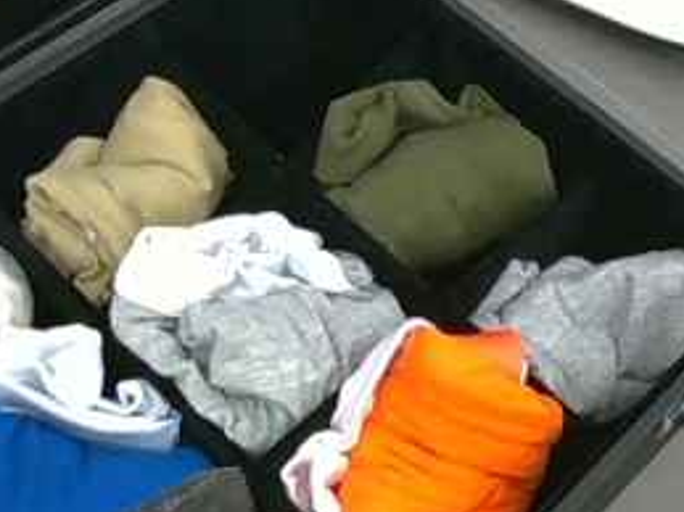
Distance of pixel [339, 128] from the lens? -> 15.1 inches
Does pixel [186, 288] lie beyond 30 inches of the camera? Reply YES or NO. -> NO
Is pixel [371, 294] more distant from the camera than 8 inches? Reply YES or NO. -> YES
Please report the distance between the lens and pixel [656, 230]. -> 14.3 inches
